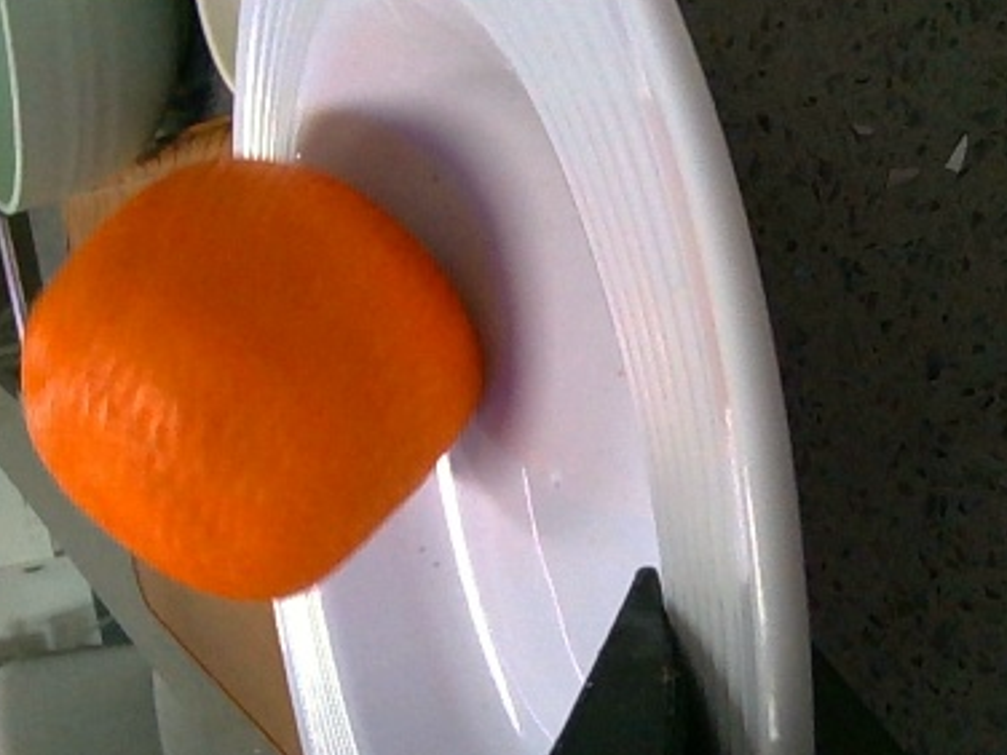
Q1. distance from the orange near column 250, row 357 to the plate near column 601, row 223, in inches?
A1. 2.8 inches

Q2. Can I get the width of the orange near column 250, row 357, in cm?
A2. 6.4 centimetres

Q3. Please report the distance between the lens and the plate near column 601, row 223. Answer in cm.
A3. 10.0 centimetres

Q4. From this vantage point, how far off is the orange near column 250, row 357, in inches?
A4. 5.9 inches

